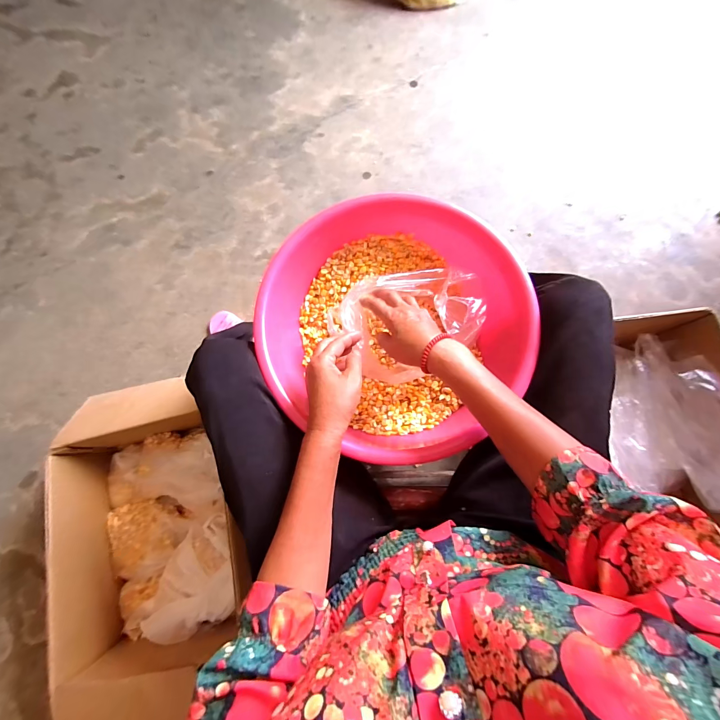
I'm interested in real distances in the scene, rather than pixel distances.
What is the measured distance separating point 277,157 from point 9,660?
4.457 feet

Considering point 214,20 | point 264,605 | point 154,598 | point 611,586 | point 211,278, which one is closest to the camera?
point 611,586

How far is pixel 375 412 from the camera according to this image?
19.39 inches

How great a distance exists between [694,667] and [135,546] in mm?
831

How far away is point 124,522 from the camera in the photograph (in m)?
0.669

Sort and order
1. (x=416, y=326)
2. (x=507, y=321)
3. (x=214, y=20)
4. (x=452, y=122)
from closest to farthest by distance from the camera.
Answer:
(x=416, y=326), (x=507, y=321), (x=452, y=122), (x=214, y=20)

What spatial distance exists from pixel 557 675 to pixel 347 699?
0.110m

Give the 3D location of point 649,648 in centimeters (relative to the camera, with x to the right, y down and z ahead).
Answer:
(13.5, 13.5, 15.3)

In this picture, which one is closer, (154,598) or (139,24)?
(154,598)

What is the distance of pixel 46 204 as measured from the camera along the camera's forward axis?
0.952 meters

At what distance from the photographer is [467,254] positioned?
48.7 centimetres

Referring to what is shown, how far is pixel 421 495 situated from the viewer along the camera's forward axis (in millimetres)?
485

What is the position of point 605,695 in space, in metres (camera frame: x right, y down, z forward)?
(0.107, 0.147, 0.143)

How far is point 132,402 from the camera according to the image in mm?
675

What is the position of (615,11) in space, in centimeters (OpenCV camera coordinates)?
(100.7, -137.4, 129.0)

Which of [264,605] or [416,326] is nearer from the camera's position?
[264,605]

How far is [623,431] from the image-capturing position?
2.202ft

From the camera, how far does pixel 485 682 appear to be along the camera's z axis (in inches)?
7.02

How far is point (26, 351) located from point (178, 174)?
0.642m

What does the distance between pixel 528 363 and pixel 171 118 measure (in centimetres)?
130.7

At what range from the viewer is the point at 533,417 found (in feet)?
1.053

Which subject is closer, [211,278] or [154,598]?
[154,598]

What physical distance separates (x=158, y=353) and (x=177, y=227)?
0.363m
